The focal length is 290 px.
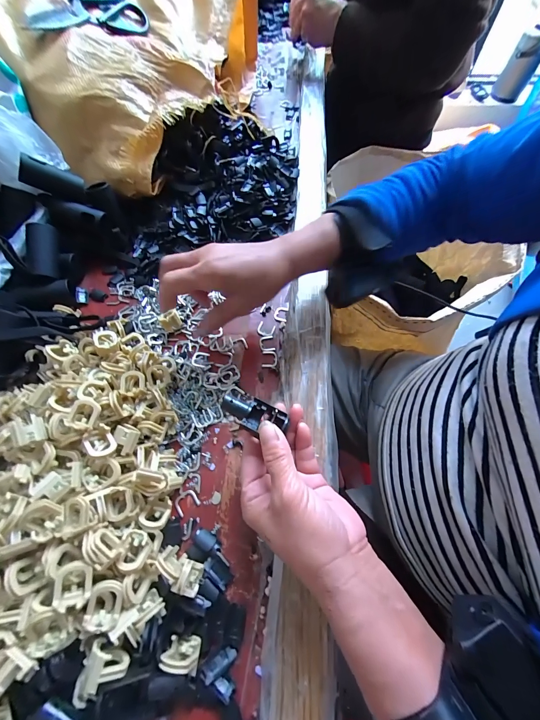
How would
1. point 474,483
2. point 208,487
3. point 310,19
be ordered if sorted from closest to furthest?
1. point 474,483
2. point 208,487
3. point 310,19

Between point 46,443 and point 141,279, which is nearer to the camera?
point 46,443

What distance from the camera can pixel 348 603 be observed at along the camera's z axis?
156 millimetres

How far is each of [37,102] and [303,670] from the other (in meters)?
0.642

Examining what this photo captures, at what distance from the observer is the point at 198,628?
8.26 inches

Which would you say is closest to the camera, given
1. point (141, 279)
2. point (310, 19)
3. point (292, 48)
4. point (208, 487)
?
point (208, 487)

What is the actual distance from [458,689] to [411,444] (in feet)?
0.496

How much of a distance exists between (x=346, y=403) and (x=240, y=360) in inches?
7.42

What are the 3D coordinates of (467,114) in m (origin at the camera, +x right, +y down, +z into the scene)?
(1.024, -1.275, 1.483)

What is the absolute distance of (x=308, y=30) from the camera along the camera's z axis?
53.8 centimetres

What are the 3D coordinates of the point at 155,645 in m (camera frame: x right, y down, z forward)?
(-0.077, 0.192, 0.192)

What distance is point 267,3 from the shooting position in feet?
2.392

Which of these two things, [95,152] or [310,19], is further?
[310,19]

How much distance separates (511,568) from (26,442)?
36.1cm

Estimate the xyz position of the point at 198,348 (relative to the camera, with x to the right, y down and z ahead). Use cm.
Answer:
(-8.0, -1.3, 32.0)

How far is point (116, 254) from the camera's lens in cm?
37.7

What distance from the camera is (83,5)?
0.395m

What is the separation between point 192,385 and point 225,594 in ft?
0.582

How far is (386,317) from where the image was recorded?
0.368 meters

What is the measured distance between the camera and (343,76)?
66.9 cm

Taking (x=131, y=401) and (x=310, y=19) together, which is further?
(x=310, y=19)

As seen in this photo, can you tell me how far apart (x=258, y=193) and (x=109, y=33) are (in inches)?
11.81

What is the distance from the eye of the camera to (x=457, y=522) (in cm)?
21.4
